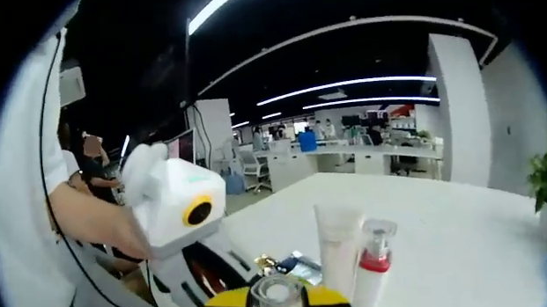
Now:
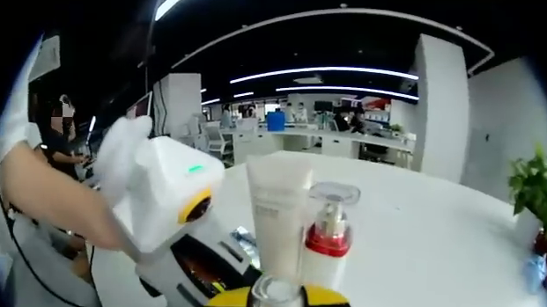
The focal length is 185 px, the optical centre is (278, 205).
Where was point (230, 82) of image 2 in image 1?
[257, 104]
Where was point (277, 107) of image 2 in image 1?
[306, 126]
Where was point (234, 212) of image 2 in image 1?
[286, 237]
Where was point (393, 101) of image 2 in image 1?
[416, 106]
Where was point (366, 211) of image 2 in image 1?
[402, 228]
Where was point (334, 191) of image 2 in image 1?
[378, 226]
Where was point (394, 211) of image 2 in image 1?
[426, 225]
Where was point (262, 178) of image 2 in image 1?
[327, 220]
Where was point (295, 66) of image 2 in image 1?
[317, 83]
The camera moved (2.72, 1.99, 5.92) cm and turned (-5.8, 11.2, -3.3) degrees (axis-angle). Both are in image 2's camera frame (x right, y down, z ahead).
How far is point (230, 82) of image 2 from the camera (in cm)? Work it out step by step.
Match in image 1: (257, 104)
Lens distortion: too large to triangulate
Estimated depth ≈ 458.9 cm
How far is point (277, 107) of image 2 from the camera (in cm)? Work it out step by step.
Match in image 1: (306, 126)
Lens distortion: too large to triangulate
Estimated depth ≈ 510.0 cm
